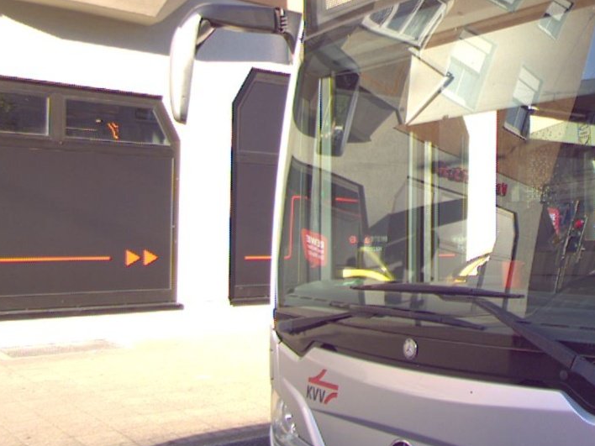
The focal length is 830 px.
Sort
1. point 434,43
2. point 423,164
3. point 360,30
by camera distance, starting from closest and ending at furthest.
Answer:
1. point 434,43
2. point 360,30
3. point 423,164

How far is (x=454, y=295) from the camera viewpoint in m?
2.90

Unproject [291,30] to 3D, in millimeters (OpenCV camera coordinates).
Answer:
(-22, -920, 4177)

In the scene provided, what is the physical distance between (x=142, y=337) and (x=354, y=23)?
21.8 feet

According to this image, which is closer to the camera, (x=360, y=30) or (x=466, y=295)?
(x=466, y=295)

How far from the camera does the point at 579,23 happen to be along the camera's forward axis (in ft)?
9.26

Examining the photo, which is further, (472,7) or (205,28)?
(205,28)

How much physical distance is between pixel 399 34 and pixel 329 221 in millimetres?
1020

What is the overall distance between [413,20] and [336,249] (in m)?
1.20

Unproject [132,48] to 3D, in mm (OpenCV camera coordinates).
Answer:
(-1862, -1926, 9863)

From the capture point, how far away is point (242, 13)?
401 cm

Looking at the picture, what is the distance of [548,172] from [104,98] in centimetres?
708

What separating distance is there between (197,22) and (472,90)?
55.8 inches

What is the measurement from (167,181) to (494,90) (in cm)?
745

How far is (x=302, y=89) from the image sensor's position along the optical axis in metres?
4.01

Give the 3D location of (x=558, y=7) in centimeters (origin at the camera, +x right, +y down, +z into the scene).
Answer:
(95, -75, 294)

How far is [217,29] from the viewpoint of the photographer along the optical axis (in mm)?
4001

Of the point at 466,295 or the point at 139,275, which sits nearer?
the point at 466,295

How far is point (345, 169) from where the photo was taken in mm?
4151

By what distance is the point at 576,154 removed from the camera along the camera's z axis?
3501 millimetres

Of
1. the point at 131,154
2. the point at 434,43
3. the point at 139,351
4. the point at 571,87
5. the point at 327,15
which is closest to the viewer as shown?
the point at 571,87

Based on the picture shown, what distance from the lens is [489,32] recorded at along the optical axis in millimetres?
3187

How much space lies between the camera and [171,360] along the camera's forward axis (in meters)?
8.30
